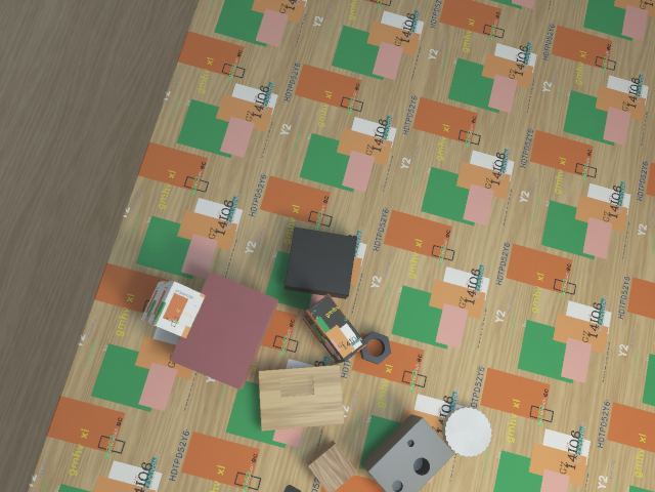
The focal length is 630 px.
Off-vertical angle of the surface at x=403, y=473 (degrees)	90
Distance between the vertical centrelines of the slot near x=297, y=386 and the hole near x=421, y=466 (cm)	15.0
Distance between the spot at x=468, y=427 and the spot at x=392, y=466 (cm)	10.8
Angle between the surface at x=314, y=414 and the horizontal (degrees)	0
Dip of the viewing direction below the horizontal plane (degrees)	77
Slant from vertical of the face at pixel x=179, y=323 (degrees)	69
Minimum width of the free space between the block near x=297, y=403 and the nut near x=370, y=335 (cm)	2.8
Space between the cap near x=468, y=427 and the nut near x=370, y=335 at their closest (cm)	9.4
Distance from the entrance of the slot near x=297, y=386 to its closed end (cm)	0.3
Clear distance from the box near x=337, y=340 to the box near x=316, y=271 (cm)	1.1
